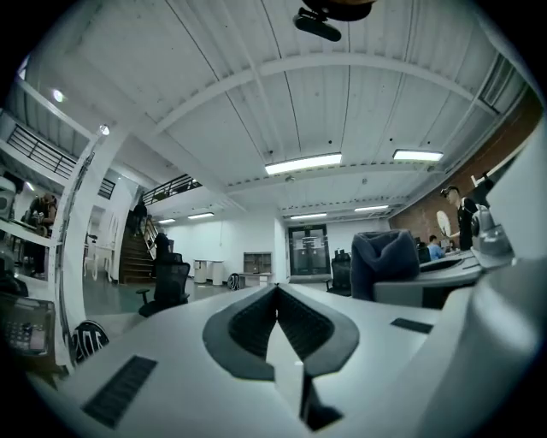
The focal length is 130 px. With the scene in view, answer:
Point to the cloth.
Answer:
(383, 257)

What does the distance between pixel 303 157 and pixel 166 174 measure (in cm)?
553.2

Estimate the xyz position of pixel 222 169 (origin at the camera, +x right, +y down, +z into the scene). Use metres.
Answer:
(-1.108, -1.068, 2.555)

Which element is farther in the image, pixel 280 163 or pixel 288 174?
pixel 288 174

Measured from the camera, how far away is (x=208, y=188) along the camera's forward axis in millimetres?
2760

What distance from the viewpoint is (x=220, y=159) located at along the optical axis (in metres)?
2.269

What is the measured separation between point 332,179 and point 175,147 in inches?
133.81

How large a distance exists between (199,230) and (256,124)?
4.336 meters

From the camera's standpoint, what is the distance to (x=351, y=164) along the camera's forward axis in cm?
242.2

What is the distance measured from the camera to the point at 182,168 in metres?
2.011

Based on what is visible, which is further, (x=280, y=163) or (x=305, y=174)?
(x=305, y=174)

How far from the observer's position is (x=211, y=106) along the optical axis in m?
1.275

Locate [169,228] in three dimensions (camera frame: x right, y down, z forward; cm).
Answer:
(-487.9, 42.4, 505.4)

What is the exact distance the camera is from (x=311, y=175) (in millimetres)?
2620

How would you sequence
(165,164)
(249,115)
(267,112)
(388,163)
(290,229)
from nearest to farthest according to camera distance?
(267,112)
(249,115)
(388,163)
(165,164)
(290,229)

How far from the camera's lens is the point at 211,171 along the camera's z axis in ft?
8.464

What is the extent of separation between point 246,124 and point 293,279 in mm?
5598

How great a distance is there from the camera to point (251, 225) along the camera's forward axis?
411.4cm
